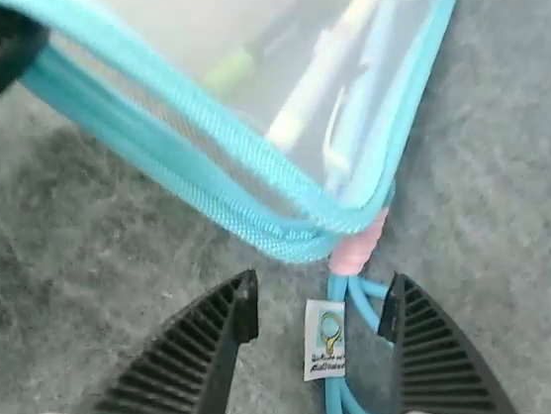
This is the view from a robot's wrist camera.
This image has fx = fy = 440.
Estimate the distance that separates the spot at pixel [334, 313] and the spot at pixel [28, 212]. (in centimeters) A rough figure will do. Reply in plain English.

I'd say 13 cm.

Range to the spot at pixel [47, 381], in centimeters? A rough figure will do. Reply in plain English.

The depth is 17 cm.

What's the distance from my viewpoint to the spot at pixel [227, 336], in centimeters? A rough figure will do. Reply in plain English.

Roughly 11 cm from the viewpoint.

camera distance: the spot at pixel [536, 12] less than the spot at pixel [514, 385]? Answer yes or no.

No.

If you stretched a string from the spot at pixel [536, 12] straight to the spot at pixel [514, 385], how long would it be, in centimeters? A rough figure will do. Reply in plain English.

Estimated: 23 cm.

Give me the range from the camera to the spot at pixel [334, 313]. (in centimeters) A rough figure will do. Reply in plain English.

The depth is 18 cm.

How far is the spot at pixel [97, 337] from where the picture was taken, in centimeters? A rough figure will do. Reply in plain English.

About 17 cm from the camera.

